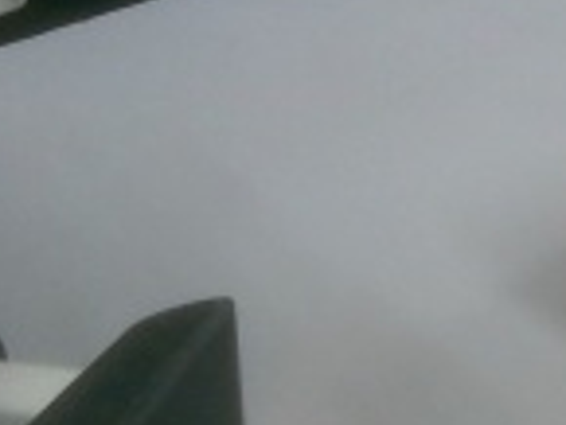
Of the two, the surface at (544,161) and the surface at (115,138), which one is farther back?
the surface at (115,138)
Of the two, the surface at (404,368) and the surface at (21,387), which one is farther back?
the surface at (404,368)
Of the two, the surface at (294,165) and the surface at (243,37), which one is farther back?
the surface at (243,37)
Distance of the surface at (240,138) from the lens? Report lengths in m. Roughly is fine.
0.42 meters
